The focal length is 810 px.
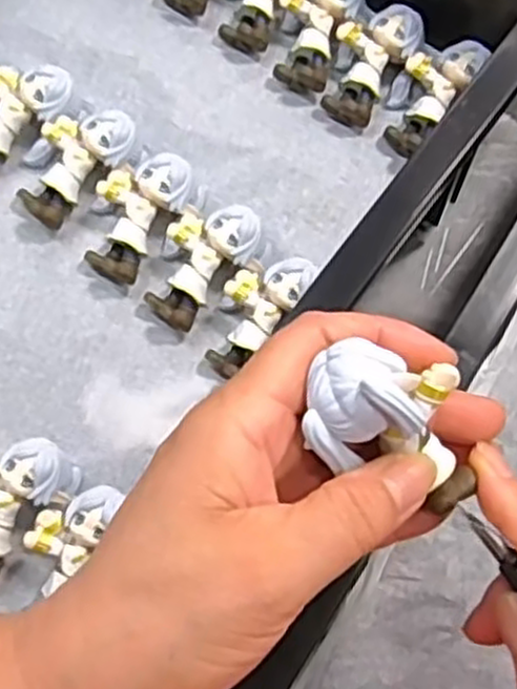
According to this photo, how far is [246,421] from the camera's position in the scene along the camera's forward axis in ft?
0.662

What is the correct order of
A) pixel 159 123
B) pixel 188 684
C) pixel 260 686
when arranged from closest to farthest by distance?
pixel 188 684 < pixel 260 686 < pixel 159 123

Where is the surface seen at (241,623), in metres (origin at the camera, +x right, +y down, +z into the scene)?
(-0.004, 0.064, 0.185)

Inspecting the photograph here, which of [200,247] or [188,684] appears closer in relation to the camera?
[188,684]

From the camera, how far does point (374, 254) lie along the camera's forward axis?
29.7cm

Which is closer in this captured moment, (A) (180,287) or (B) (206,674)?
(B) (206,674)

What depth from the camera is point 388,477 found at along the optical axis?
0.212 metres

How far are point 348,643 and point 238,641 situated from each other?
0.170 meters

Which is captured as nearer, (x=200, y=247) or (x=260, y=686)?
(x=260, y=686)

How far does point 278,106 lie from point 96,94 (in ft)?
0.293

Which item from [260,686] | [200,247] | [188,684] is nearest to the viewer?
[188,684]

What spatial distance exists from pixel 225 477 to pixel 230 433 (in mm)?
11

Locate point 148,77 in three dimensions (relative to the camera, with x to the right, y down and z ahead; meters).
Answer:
(-0.052, -0.130, 0.415)

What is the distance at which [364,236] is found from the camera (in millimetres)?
299

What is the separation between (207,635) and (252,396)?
0.058m

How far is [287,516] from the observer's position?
198 millimetres

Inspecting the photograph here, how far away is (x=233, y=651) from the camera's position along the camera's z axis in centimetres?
18.5

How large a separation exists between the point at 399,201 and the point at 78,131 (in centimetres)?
17.1

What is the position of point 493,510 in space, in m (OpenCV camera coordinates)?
(0.067, 0.048, 0.226)

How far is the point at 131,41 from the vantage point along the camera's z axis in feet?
1.386

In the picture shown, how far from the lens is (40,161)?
0.411 m

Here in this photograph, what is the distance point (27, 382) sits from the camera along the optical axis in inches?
14.96

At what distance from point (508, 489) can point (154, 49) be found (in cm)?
29.5
